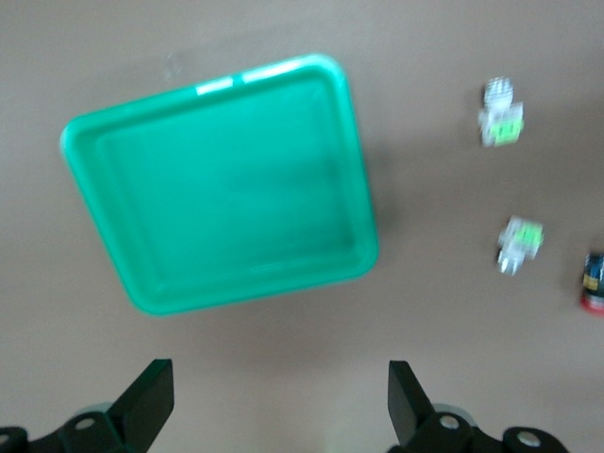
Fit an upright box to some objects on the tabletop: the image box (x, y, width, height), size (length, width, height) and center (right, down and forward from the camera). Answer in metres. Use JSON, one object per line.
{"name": "green plastic tray", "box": [61, 55, 317, 259], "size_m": [0.327, 0.263, 0.028], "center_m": [-0.088, -0.033, 0.444]}

